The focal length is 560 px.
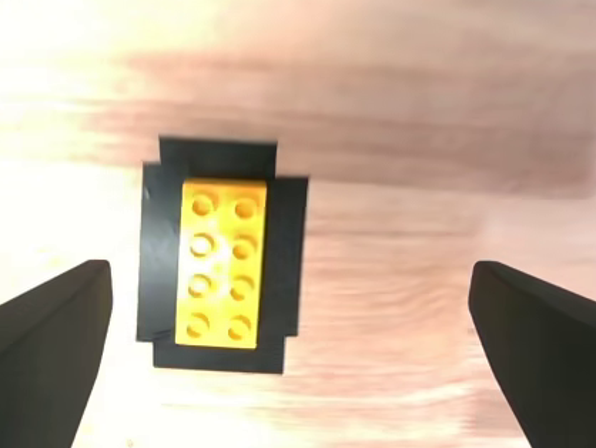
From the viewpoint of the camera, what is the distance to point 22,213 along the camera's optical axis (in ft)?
0.77

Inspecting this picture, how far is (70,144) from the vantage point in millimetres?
230

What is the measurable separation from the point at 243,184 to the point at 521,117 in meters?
0.12

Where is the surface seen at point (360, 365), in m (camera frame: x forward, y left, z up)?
(0.262, -0.027, -0.064)

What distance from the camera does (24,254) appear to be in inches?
9.35

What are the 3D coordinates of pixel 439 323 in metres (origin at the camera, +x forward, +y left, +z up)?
(0.262, -0.063, -0.044)

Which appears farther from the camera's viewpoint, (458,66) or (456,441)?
(456,441)

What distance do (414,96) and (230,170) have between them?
0.08m

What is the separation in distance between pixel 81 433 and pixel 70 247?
87mm

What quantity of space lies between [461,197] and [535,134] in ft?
0.14

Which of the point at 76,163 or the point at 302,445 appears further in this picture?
the point at 302,445

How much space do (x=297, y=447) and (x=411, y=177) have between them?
13.4cm

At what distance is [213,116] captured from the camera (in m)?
0.23

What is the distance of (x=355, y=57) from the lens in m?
0.23

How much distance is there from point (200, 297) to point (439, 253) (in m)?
0.11

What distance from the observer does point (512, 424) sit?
0.903ft

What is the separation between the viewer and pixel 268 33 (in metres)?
0.23

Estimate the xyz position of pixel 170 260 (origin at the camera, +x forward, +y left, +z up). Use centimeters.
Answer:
(24.4, 5.6, -1.6)

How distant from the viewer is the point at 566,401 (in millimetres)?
86

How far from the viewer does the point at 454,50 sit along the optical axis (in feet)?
0.78
